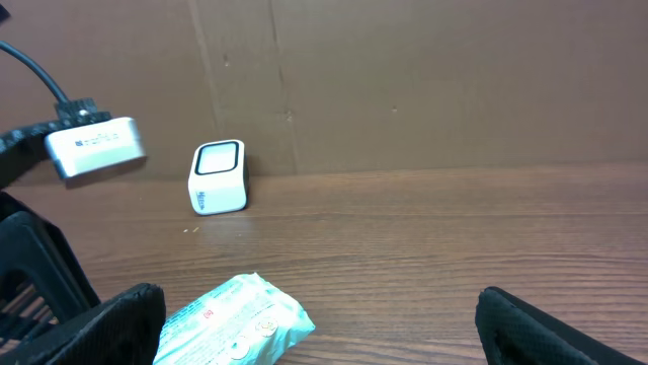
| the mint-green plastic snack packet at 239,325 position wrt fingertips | left 5 centimeters, down 8 centimeters, forward 7 centimeters |
